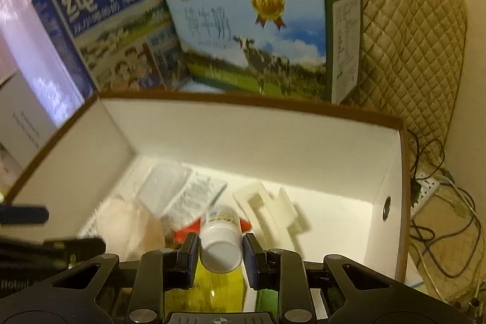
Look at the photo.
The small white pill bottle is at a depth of 133 mm.
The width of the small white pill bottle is 21 mm.
